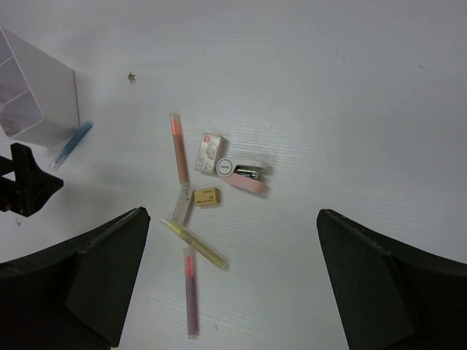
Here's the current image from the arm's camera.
Query: In which lateral direction, left or right, does the beige eraser sit relative to the gripper? Answer in JSON.
Result: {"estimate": "left"}
Query: Robot self-check: advance 10 in in gripper direction; still short of the beige eraser? Answer in JSON.
Result: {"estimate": false}
